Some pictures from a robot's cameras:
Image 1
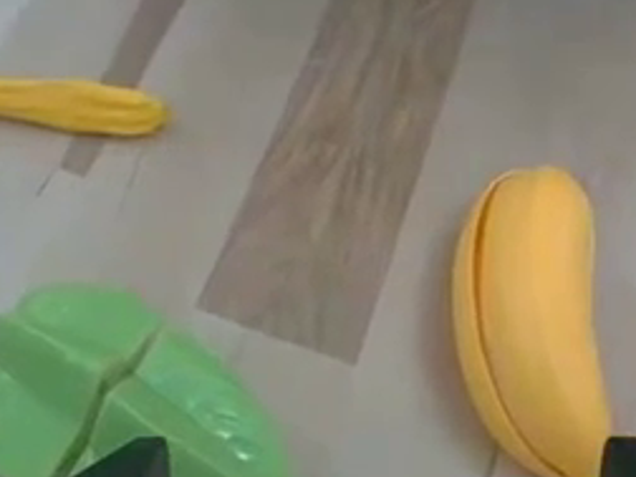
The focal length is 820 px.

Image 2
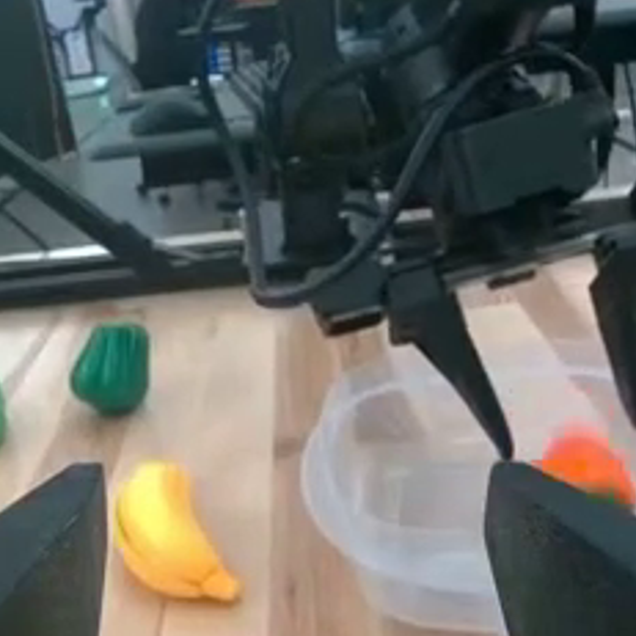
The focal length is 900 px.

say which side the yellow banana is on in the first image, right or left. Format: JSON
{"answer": "right"}
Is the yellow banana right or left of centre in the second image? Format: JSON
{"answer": "left"}
